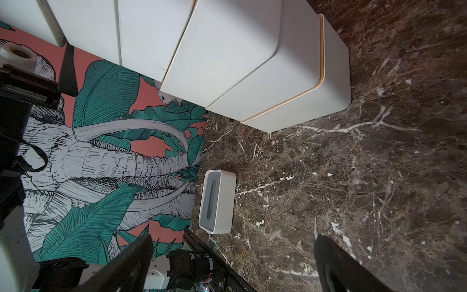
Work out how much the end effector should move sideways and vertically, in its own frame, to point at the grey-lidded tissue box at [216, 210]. 4.6 cm to the left, then 27.9 cm down
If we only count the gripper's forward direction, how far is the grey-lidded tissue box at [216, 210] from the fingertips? about 29.9 cm
